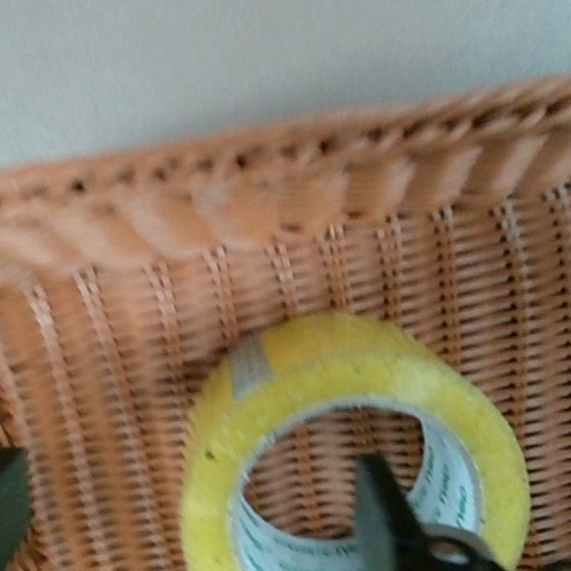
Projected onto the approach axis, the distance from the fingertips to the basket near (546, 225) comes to 8 cm.
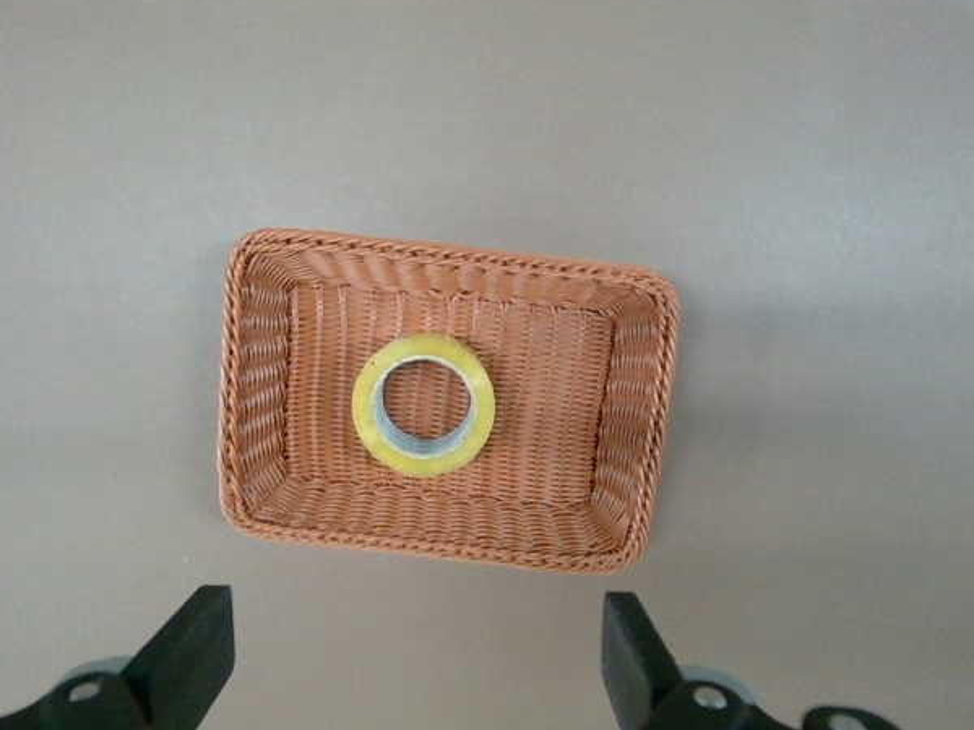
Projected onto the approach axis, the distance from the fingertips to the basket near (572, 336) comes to 38 cm.
